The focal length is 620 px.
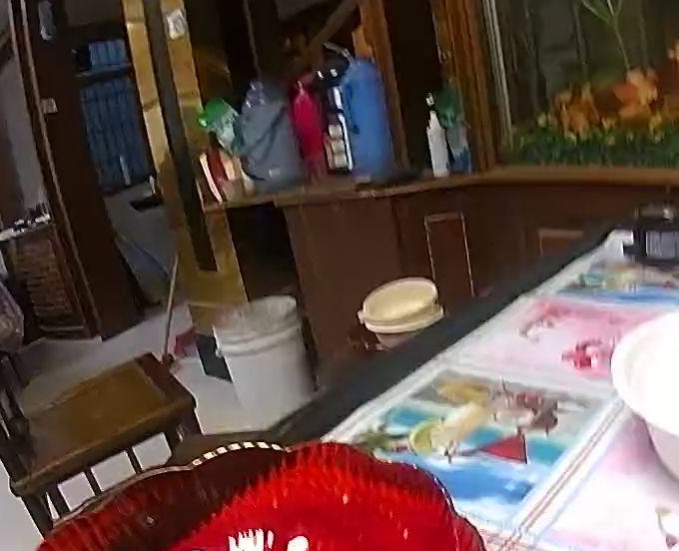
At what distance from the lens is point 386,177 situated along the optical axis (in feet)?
5.335

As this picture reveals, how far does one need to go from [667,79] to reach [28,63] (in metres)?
3.530

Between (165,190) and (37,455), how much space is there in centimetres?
151.6

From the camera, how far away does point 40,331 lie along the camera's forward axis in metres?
4.244

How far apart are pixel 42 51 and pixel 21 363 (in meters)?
2.061

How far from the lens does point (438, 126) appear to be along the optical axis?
5.301 feet

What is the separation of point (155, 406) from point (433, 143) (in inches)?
38.39

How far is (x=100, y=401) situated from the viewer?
1301 millimetres

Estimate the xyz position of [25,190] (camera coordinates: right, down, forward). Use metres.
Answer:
(-2.557, -0.856, 4.574)

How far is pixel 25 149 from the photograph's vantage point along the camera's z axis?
439.1 centimetres

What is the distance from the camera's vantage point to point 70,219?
3.615 metres

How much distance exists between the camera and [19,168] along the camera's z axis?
4.524 metres

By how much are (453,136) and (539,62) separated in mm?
305

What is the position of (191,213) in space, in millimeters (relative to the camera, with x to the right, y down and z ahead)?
(-576, -264, 2362)

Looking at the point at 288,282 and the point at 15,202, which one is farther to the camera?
the point at 15,202

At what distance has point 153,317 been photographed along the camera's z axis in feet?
12.797

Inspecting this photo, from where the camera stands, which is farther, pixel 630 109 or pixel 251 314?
pixel 251 314

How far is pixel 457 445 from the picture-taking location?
332mm

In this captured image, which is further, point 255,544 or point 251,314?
point 251,314

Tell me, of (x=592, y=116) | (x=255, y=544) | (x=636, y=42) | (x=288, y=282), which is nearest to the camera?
(x=255, y=544)

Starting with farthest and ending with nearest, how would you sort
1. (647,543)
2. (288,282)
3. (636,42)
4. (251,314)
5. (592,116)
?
(288,282)
(251,314)
(592,116)
(636,42)
(647,543)

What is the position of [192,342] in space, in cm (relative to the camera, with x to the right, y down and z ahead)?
(-72.1, 30.1, 294.9)

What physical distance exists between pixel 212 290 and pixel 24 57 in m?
2.345
